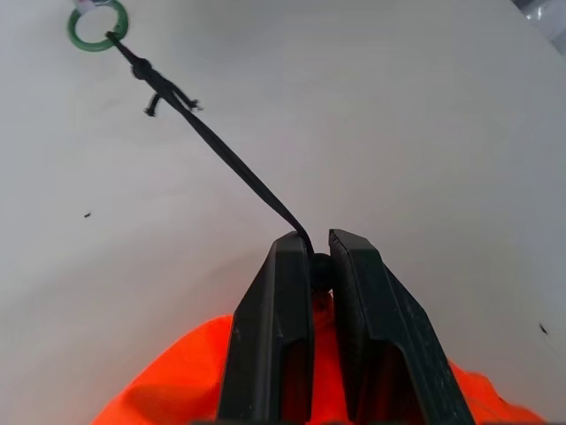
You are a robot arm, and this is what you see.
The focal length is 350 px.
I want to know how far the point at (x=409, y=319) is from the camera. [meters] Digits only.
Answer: 0.064
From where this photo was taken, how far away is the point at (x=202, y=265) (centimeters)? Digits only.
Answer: 12.4
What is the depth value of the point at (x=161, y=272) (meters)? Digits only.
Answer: 0.126
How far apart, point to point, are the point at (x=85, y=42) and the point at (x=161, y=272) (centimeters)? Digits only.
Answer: 13.1
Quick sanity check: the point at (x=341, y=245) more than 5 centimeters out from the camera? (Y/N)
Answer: Y
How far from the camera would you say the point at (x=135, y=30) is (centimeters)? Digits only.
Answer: 17.5
